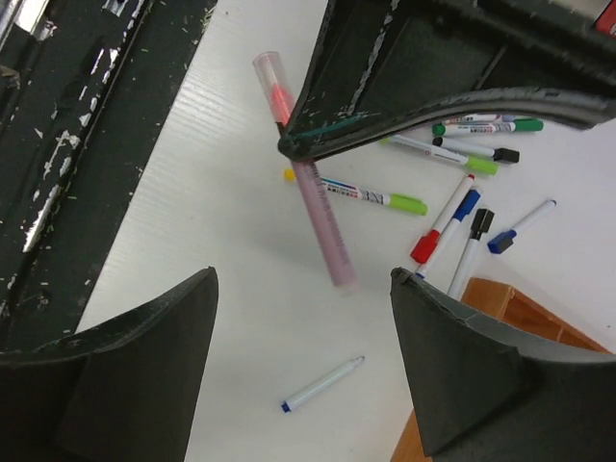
Please tell me whether pixel (230,111) or pixel (406,22) is farther from the camera.
Comparing pixel (406,22) and pixel (230,111), the more distant object is pixel (230,111).
How far does the camera sit from pixel (556,99)? No need to be exact.
Measured from the camera, pixel (556,99) is 104 millimeters away.
Quick sanity check: pixel (403,62) more than 200 millimeters out from the camera?
no
Looking at this photo, what's the depth of pixel (172,352)? No need to be exact.
The distance from the camera to pixel (172,352) comes out to 99 millimeters.
What is the Euclidean distance between pixel (284,218) and pixel (406,22)? No need to be exact.
The 3D distance between pixel (284,218) and pixel (406,22) comes to 197 millimeters.
Find the distance between pixel (172,352) and pixel (230,111). No need to be exact.
Measured in 3D, the distance from pixel (172,352) to pixel (230,111) is 229 millimeters.
i need the depth for pixel (284,218)
No need to be exact.
Looking through the camera, pixel (284,218) is about 308 millimeters away.
How far is pixel (319,238) from where the picture was taken? No need to be exact.
The depth of pixel (319,238) is 175 millimeters.
